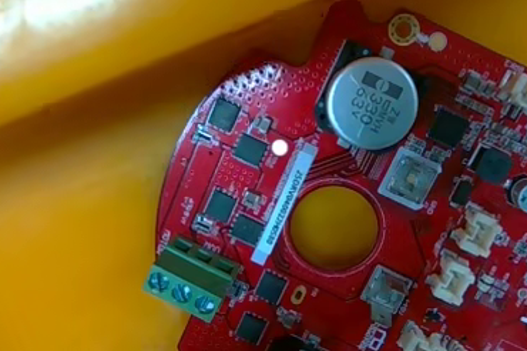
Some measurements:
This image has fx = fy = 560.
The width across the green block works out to 0.6 inches.
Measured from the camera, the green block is 4.3 inches away.
